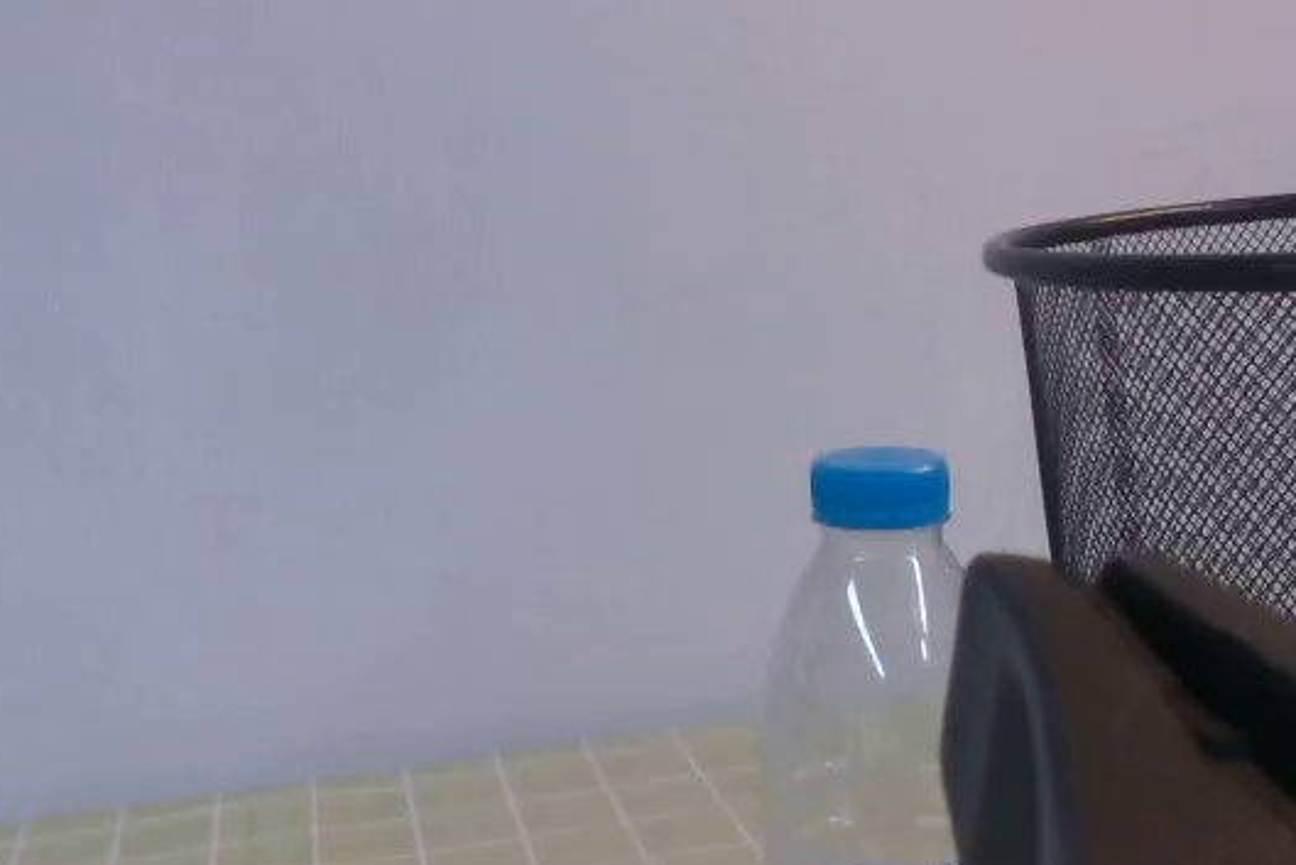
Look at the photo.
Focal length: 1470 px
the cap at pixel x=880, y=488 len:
31 mm
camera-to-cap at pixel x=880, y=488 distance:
342 mm
